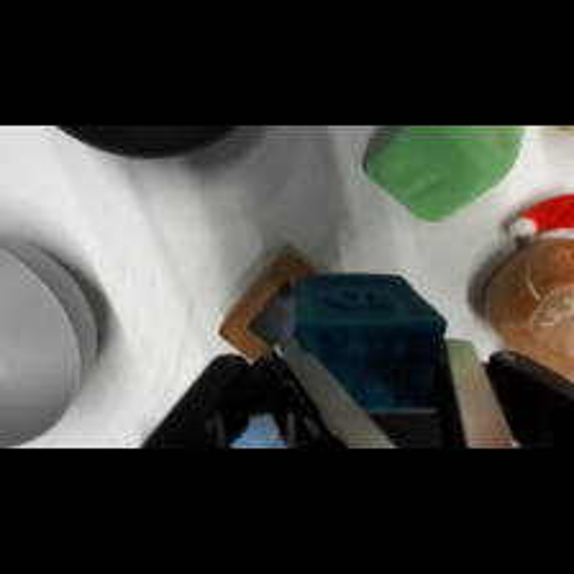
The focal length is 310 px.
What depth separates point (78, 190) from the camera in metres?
0.250

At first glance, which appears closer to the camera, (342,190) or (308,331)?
(308,331)

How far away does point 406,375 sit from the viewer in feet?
0.372

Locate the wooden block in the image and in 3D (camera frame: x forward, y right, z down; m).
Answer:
[260, 311], at (0.242, -0.022, 0.016)

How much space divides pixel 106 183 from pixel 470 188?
0.901ft

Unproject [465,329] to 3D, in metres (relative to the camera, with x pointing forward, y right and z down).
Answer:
(0.287, 0.164, 0.036)

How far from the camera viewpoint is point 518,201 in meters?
0.256

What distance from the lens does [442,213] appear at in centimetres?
23.6

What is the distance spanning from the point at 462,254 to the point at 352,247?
9.6 centimetres

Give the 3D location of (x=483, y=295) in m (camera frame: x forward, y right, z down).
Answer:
(0.278, 0.175, 0.005)

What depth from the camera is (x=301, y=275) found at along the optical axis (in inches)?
9.35

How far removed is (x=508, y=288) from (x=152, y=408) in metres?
0.331

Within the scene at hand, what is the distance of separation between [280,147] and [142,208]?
0.123 meters

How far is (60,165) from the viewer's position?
24.4cm

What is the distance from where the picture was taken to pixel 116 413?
30.5cm

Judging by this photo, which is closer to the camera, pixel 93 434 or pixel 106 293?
pixel 106 293

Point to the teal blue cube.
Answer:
[367,321]

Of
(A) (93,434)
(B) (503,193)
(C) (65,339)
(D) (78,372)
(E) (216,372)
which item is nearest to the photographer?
(E) (216,372)

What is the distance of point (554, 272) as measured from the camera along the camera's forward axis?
8.53 inches
